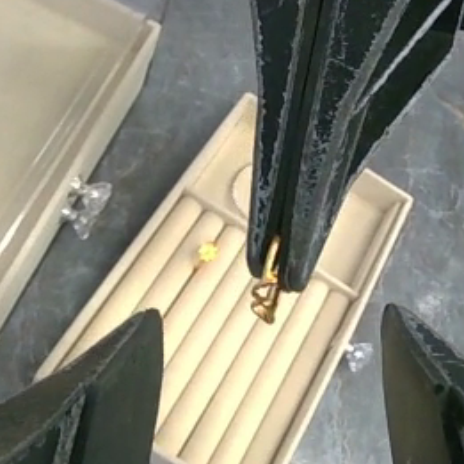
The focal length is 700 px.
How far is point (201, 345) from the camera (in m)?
0.389
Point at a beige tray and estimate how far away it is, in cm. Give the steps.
Position in the image: (244, 379)
Edges: (137, 240), (337, 365)
Apparent size = √((337 - 137)² + (365 - 240)²) = 236 px
Actual size ≈ 13.4 cm
Depth = focal length · actual size / apparent size = 700 · 13.4 / 236 = 39.7 cm
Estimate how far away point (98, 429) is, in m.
0.094
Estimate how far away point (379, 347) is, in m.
0.439
